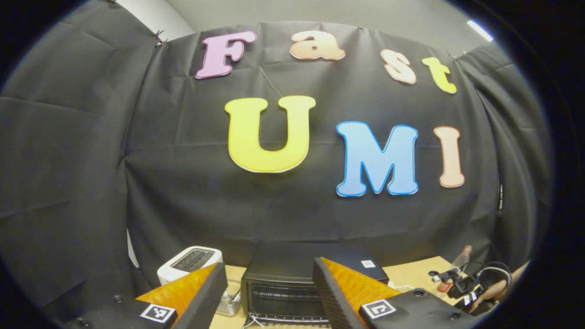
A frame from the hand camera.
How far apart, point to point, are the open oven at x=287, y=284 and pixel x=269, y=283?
4.0 cm.
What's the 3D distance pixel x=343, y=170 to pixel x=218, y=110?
55.3 cm.
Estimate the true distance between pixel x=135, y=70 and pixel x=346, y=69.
102.0 cm.
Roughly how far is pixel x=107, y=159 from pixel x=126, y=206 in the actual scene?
26.0 cm.
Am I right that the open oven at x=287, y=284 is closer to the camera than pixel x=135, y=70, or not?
Yes.
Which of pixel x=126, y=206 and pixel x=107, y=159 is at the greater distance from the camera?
Pixel x=126, y=206.
